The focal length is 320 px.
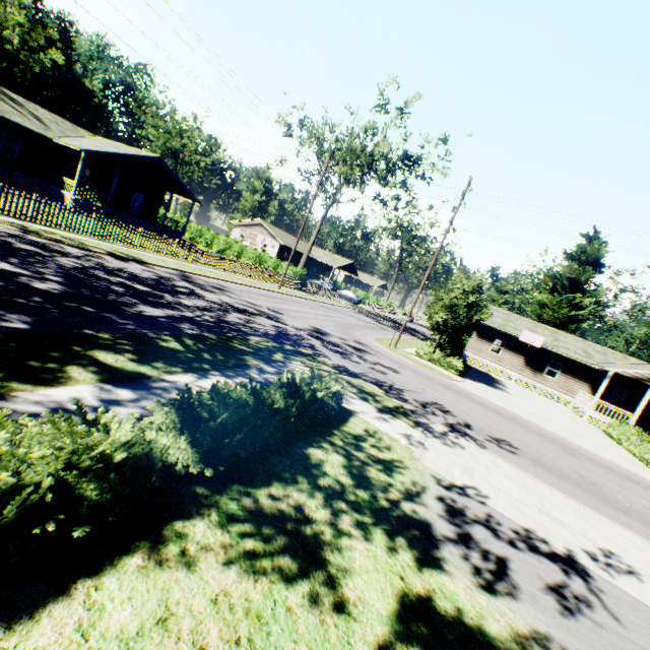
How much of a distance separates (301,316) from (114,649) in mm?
17889

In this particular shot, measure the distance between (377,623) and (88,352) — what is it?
6.09m

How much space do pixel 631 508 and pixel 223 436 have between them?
1284cm

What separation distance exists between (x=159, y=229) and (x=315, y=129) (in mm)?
22350

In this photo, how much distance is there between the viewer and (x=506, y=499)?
7.19 m

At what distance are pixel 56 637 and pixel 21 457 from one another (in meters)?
1.37

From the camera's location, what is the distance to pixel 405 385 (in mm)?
13695

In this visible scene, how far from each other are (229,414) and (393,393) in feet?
27.0

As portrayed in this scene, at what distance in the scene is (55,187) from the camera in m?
25.8

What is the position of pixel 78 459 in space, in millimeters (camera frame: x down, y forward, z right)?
(1255, 3031, -2297)

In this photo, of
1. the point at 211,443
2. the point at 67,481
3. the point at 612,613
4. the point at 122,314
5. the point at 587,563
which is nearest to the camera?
the point at 67,481

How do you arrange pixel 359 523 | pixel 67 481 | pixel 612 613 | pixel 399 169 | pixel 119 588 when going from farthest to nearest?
1. pixel 399 169
2. pixel 612 613
3. pixel 359 523
4. pixel 67 481
5. pixel 119 588

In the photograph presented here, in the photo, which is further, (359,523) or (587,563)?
(587,563)

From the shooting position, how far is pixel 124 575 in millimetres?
2863

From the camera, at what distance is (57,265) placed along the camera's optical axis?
1044 cm

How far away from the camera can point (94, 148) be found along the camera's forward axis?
24.8 m

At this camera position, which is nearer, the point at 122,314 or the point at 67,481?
the point at 67,481

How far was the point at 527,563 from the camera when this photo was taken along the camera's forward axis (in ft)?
17.5

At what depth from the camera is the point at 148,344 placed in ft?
24.0

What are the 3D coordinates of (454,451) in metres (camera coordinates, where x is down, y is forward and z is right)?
(3.35, 8.60, 3.43)

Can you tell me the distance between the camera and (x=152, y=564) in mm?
3043

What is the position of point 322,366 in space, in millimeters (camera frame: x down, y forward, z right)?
(1415, 11180, -87)

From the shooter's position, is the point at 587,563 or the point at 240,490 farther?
the point at 587,563
